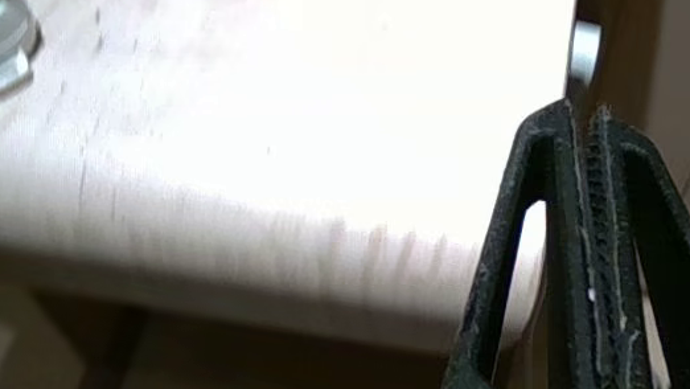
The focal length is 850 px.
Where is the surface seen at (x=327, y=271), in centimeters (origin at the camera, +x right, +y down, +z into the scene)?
(-0.5, 3.0, 33.8)

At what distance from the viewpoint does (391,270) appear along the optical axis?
1.084 ft

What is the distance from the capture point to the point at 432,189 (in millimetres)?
334

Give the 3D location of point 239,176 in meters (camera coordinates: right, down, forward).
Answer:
(-0.040, -0.007, 0.350)

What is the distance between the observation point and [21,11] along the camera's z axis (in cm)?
37.9

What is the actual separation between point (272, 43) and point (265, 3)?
0.078 ft

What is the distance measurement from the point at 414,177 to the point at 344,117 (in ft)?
0.135

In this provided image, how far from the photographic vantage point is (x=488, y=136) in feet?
1.125

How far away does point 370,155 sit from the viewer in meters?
0.345

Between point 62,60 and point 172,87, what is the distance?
50 mm

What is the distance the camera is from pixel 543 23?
37.2 cm

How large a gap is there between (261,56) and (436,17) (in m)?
0.078

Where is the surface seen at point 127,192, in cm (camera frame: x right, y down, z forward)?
(-8.3, -0.1, 35.6)

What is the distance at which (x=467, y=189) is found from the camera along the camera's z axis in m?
0.331

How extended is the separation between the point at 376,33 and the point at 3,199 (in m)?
0.164

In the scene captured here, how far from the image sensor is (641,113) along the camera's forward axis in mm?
857

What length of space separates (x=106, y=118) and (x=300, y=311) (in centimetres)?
11.2

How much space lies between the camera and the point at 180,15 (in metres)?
0.391
